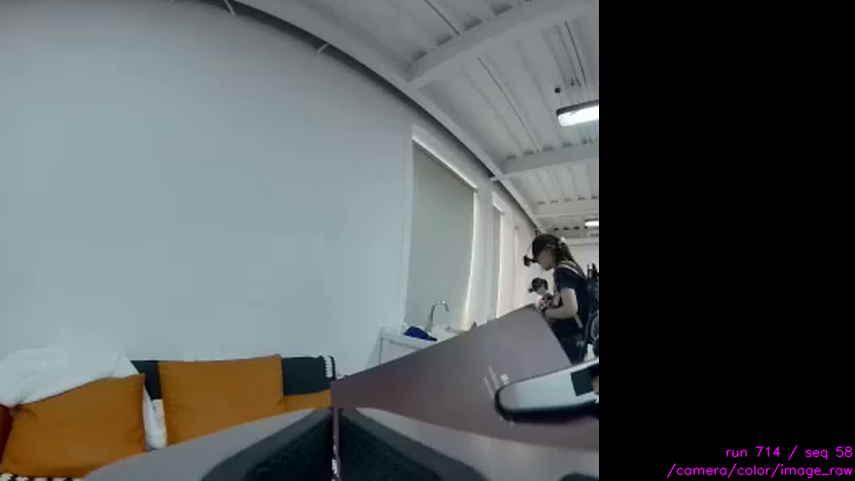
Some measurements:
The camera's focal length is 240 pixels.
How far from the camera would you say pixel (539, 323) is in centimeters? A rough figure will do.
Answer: 16 cm.
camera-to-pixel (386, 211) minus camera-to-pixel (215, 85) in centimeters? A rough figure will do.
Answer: 44 cm.
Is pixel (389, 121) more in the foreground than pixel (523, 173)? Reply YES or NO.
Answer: YES.
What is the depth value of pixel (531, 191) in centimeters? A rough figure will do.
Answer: 309 cm.
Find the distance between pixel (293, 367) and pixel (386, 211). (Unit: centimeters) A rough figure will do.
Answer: 123 cm.
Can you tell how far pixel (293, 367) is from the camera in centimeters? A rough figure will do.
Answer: 113 cm.
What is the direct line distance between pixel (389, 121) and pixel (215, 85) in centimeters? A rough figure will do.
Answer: 133 cm.
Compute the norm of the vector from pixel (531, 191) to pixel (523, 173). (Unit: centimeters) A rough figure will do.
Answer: 111 cm.
